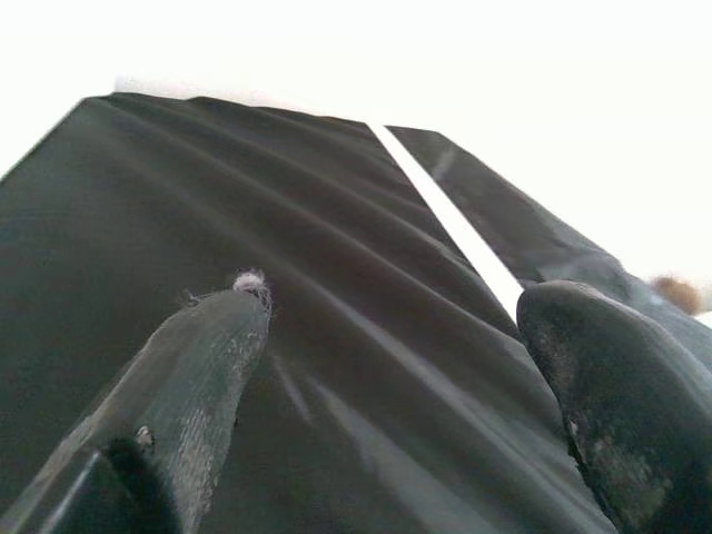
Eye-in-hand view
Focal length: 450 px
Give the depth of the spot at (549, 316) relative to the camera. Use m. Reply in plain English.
0.086 metres, roughly.
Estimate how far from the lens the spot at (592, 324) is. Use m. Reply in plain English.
About 0.076 metres from the camera.
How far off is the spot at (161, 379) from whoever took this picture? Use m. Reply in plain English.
Depth: 0.062 metres.
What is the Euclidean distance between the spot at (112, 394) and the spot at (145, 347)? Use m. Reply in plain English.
0.011 metres
